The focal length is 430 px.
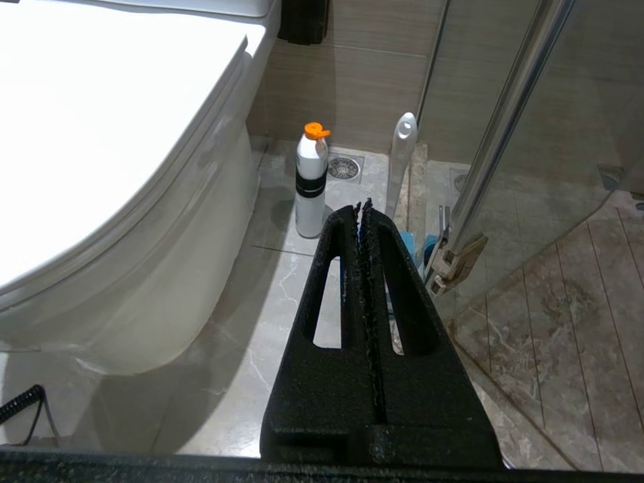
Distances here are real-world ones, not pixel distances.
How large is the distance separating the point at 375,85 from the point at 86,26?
1.835ft

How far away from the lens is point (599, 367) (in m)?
0.713

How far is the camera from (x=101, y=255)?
39.5 centimetres

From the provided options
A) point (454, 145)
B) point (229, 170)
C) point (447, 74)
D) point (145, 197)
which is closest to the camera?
point (145, 197)

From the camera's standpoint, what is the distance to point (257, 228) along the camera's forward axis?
889 mm

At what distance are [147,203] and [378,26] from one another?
0.636 metres

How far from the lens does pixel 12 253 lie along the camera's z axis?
35.2 centimetres

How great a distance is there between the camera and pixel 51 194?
39.0 cm

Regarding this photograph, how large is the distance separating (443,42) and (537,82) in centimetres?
53.5

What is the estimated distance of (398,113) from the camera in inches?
38.01

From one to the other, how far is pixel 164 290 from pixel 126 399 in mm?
223

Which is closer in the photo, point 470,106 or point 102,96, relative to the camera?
point 102,96

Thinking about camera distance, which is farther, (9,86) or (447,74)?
(447,74)

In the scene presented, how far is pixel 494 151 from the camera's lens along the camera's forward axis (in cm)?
38.2

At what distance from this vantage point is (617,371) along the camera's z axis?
711mm

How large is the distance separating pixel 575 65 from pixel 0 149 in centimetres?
53.0

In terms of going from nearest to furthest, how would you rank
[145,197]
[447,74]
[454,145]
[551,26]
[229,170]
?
[551,26] → [145,197] → [229,170] → [447,74] → [454,145]

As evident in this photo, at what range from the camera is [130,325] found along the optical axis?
56.0cm

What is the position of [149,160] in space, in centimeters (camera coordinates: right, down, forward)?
(-17.4, -8.1, 42.5)

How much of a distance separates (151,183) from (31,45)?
312 mm

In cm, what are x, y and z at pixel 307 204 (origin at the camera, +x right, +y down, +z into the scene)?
(-3.0, -6.9, 80.4)

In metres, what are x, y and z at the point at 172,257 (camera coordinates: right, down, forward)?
(-0.199, 0.022, 0.561)
